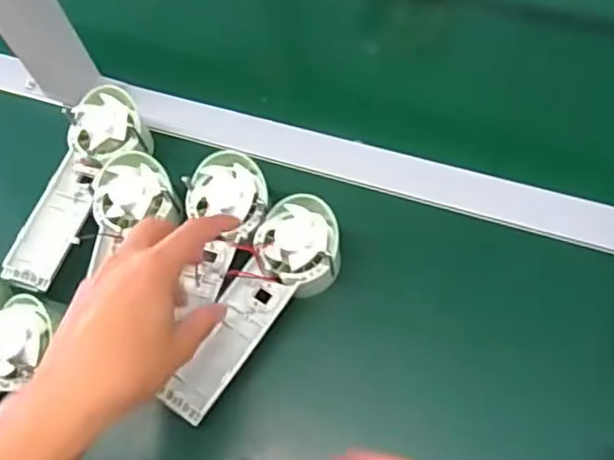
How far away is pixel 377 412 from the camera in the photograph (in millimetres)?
528

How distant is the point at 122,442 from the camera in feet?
1.55

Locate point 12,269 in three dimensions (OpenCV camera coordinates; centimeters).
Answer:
(-22.3, 3.0, 47.6)

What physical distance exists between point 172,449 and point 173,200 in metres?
0.20

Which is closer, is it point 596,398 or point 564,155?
point 596,398

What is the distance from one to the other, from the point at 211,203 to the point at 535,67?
736 mm

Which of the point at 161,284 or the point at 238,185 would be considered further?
the point at 238,185

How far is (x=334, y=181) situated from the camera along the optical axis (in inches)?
21.76

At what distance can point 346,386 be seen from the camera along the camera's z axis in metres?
0.54

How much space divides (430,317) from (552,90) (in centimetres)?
60.8

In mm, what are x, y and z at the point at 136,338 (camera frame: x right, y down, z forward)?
(-92, 58, 334)

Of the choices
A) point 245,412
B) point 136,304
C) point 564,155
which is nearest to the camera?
point 136,304

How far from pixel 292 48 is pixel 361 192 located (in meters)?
0.56

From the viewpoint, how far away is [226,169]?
474mm

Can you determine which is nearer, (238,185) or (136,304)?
(136,304)

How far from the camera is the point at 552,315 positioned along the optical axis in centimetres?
49.7

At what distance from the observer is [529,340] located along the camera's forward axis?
0.50 meters

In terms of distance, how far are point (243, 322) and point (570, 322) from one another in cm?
26.3

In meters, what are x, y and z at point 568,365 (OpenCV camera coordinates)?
(0.209, 0.108, 0.481)

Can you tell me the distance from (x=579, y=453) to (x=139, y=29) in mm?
800

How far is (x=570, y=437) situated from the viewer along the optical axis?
1.531ft

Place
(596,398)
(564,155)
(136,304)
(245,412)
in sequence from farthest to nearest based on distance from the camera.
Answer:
1. (564,155)
2. (245,412)
3. (596,398)
4. (136,304)

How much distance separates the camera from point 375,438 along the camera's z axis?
1.714ft
